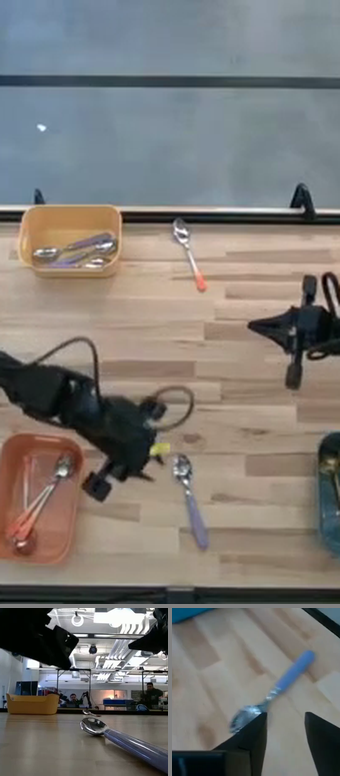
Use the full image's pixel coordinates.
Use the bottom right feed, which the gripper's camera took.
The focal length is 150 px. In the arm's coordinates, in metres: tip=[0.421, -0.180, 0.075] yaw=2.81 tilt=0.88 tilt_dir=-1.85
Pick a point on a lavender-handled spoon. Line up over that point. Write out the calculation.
Lavender-handled spoon: at (275, 691)
Where the gripper would land: (287, 743)
Gap right in the picture ≈ -0.013 m
Gap up in the picture ≈ 0.068 m
Picture right, in the arm's axes = (cos(yaw), sin(yaw)) = (cos(2.81), sin(2.81)) = (-0.946, 0.326)
Picture up, in the arm's axes = (-sin(yaw), cos(yaw)) = (-0.326, -0.946)
Move = gap right × picture right + gap up × picture up = -0.013 × (-0.946, 0.326) + 0.068 × (-0.326, -0.946) = (-0.010, -0.069) m
New position = tip + move = (0.421, -0.180) + (-0.010, -0.069) = (0.411, -0.249) m
Distance to move = √((-0.010)² + (-0.069)²) = 0.070 m
Lined up before the move (within 0.02 m)? 0.070 ≥ 0.02, so no
